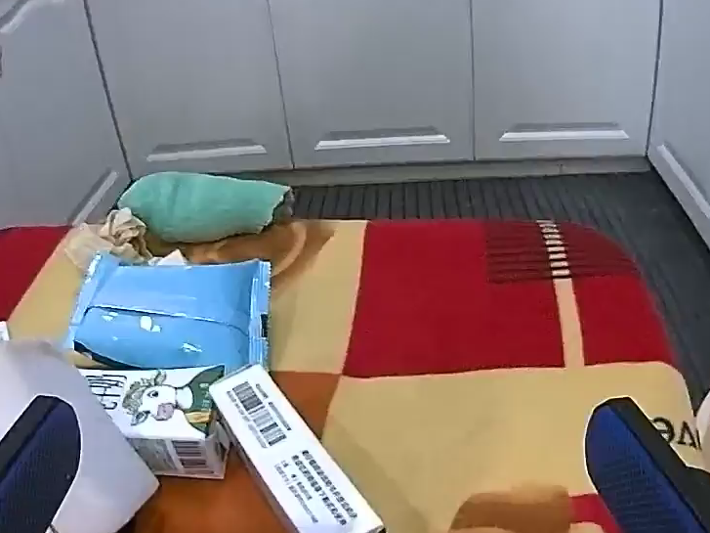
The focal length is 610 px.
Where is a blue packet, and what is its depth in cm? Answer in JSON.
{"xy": [136, 317], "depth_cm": 31.3}
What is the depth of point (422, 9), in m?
1.27
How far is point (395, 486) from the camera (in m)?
0.26
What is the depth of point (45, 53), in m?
1.16
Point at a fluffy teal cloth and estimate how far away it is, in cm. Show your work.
Location: (185, 206)
Opposite edges: (120, 207), (288, 207)
Size in the image = 288 - 120 = 168 px
True size: about 12.6 cm
Depth = focal length * true size / size in the image = 610 * 12.6 / 168 = 45.8 cm
